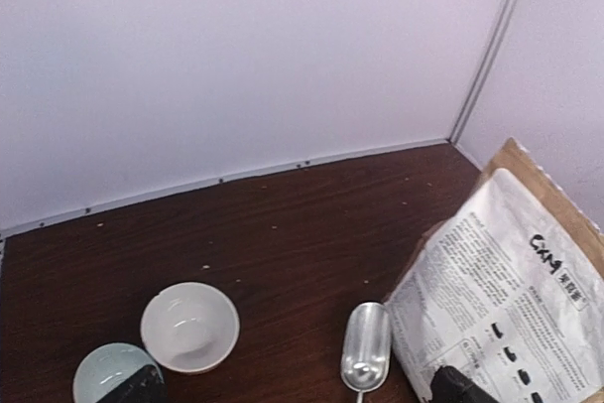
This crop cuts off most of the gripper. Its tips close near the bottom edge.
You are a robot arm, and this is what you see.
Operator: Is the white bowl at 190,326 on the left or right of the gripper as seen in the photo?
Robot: left
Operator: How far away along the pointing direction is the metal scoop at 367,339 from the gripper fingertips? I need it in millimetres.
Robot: 227
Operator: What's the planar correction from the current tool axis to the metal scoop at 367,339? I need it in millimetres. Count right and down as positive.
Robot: (85, 210)
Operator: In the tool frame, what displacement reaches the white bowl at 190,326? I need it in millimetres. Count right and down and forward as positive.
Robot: (-139, 208, 244)
